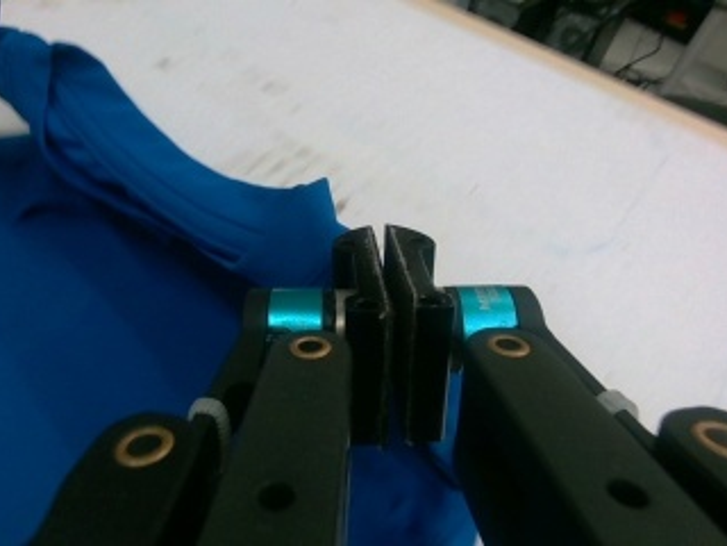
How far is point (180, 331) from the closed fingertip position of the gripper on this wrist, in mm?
112

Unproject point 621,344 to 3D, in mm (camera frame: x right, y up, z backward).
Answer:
(117, -33, -233)

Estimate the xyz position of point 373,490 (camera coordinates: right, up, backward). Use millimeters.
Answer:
(3, -71, -162)

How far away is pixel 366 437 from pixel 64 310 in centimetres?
16.2

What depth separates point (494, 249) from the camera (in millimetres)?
261

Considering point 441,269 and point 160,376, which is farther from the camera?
point 441,269

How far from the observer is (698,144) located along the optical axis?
36.8 centimetres

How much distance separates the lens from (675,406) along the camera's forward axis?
0.709ft

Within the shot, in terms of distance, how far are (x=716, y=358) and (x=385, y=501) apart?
17.7cm

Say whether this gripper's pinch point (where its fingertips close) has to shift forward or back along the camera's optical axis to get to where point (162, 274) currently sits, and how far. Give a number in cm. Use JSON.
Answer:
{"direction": "forward", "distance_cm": 9.6}

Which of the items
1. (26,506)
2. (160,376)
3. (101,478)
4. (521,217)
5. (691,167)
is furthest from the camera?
(691,167)

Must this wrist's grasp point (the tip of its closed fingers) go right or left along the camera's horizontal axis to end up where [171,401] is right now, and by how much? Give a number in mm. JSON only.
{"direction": "left", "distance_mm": 71}

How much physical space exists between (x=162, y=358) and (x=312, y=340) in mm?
138

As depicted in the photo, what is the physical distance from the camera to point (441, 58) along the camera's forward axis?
0.399 meters

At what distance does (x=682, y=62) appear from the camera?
1.522 meters

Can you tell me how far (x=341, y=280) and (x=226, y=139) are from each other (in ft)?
0.707

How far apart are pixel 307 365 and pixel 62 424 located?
0.142 m

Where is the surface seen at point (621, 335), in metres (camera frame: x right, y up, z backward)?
(0.119, -0.029, -0.237)

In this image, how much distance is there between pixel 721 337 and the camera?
0.809 ft

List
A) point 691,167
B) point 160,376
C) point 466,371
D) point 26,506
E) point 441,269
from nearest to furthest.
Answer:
point 466,371, point 26,506, point 160,376, point 441,269, point 691,167

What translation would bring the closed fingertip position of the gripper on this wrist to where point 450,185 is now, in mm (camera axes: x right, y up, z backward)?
(49, 57, -178)

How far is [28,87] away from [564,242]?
0.839ft

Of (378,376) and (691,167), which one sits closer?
(378,376)

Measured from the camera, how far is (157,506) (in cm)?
4.6

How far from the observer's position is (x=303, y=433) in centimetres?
5.4

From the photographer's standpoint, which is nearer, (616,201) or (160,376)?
(160,376)

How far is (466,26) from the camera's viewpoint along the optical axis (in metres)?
0.447
